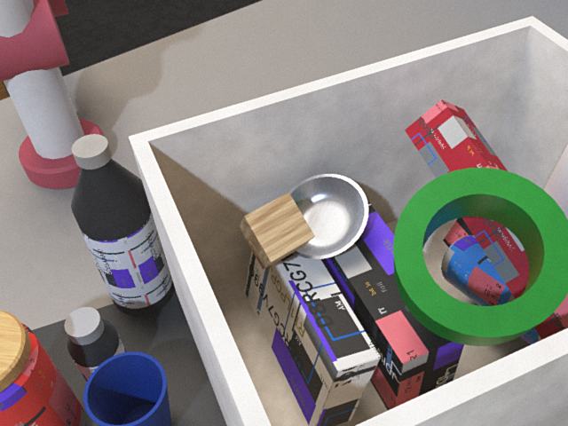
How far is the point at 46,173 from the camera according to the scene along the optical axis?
741 millimetres

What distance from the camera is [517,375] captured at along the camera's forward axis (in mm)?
328

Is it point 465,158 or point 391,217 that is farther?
point 391,217

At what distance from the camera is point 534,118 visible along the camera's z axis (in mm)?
605

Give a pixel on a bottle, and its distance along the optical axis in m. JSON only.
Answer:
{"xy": [120, 230], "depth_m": 0.530}

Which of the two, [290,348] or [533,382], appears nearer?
[533,382]

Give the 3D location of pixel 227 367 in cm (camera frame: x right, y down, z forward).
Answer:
(-3.2, 8.8, 33.9)

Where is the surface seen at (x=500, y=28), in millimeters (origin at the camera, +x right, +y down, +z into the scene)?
(205, -174, 566)

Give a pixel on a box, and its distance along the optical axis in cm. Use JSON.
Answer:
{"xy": [312, 336], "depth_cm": 48.9}

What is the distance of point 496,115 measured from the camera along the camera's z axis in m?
0.641

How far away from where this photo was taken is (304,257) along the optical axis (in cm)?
52.3

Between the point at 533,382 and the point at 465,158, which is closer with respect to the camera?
the point at 533,382

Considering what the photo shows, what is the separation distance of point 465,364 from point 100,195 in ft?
1.217

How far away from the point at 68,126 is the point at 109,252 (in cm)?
25.6

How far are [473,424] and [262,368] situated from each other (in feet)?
0.850

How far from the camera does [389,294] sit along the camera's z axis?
1.655ft

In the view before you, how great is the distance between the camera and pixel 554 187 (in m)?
0.458

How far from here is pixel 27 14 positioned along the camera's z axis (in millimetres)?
621

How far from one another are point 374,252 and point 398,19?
1.992ft
